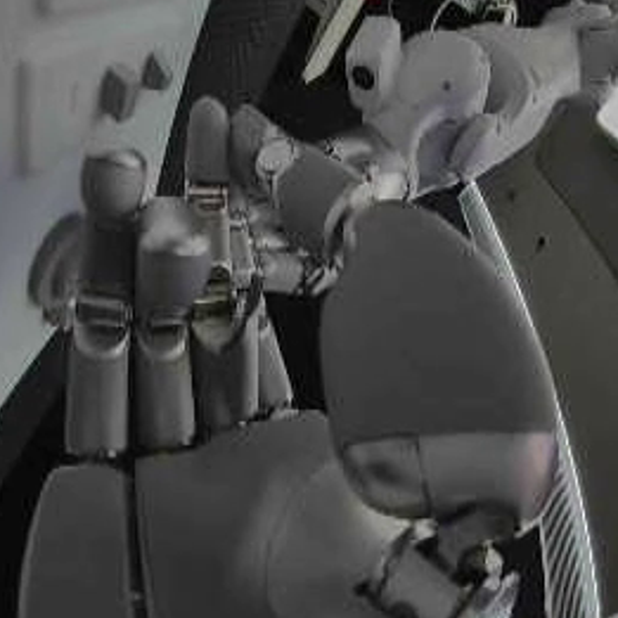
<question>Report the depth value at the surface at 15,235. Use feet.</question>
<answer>0.4 feet</answer>
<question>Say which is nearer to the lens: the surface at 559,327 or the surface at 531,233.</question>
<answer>the surface at 559,327</answer>
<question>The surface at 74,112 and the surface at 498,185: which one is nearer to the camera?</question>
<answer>the surface at 74,112</answer>
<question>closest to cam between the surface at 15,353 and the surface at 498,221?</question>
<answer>the surface at 15,353</answer>
